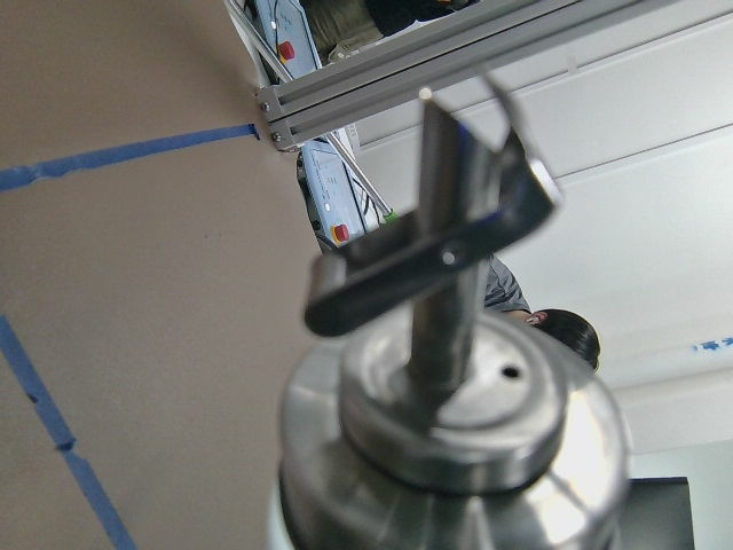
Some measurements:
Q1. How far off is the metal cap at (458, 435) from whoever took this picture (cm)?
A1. Approx. 13.3 cm.

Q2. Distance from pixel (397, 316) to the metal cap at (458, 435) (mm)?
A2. Approx. 46 mm.

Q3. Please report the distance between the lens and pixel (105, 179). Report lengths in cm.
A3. Approx. 32.5 cm.

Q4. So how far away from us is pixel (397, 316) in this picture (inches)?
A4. Approx. 6.6 in.

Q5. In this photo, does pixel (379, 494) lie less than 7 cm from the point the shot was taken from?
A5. No.

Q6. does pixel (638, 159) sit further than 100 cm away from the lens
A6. Yes.

